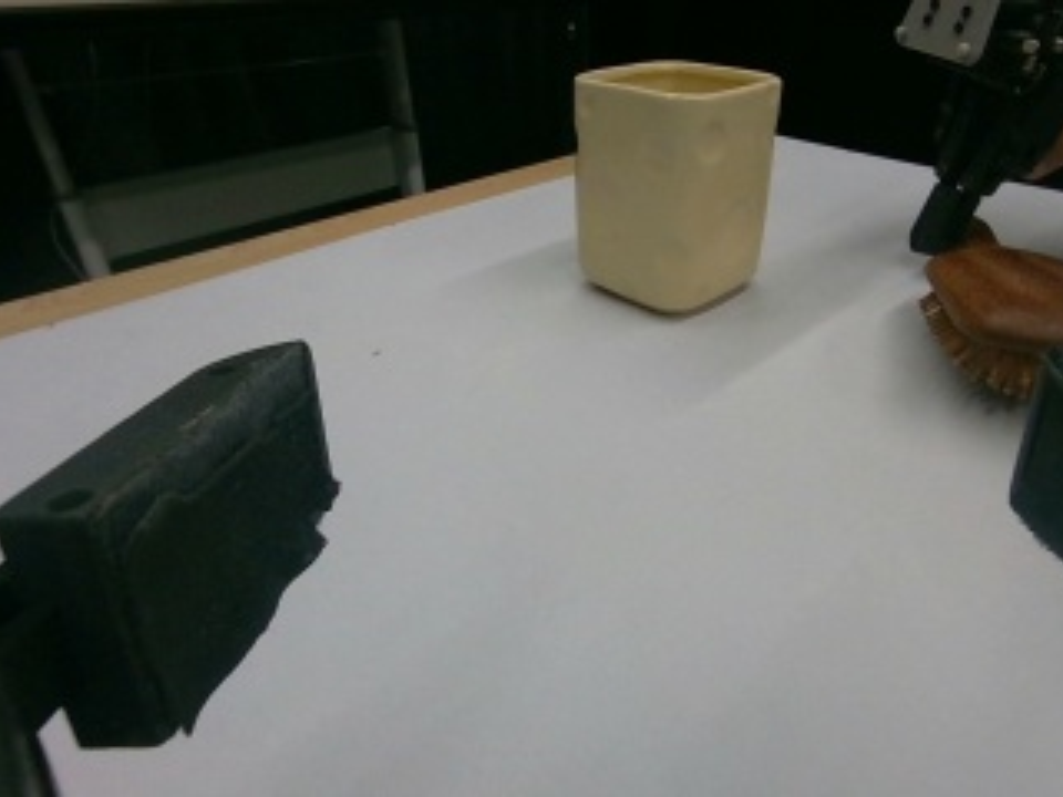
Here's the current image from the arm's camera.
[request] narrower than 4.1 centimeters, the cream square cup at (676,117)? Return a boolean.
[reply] False
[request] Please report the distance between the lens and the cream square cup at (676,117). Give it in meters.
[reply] About 0.316 meters.
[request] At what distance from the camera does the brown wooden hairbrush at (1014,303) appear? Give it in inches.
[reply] About 11.9 inches.
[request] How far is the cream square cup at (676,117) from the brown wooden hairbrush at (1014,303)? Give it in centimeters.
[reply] About 16.5 centimeters.
